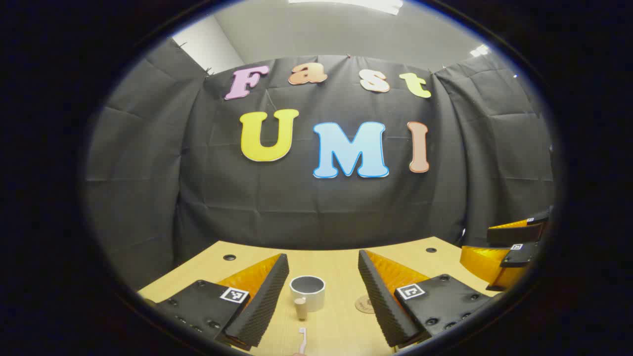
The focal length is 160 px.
[request] Along the viewing direction, how far away is the tabletop @ x=341, y=262 (inches)?
[reply] 21.1 in
[request] How far back from the lens is pixel x=363, y=231 (inches)?
[reply] 25.9 in
[request] Guess how far pixel x=337, y=243 is from the lens. Report lengths in inches.
[reply] 26.0 in
[request] Along the viewing direction, how far away is pixel x=324, y=208 (inches)?
[reply] 26.1 in
[request] distance from camera to pixel x=337, y=114 (inches)?
[reply] 25.9 in
[request] I want to know how far pixel x=374, y=129 is from the camera. Report lengths in inches.
[reply] 25.7 in
